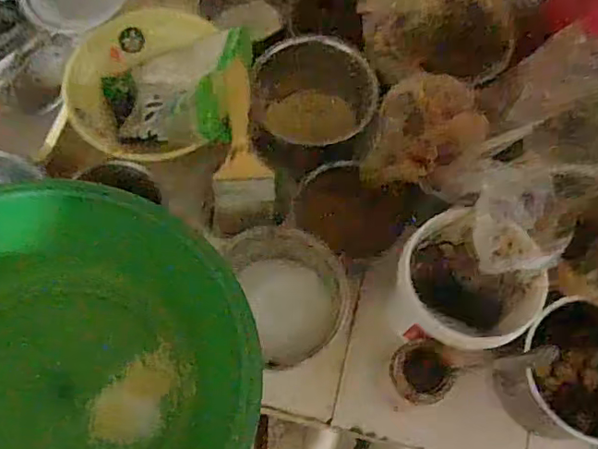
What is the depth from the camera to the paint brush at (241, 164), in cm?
58.8
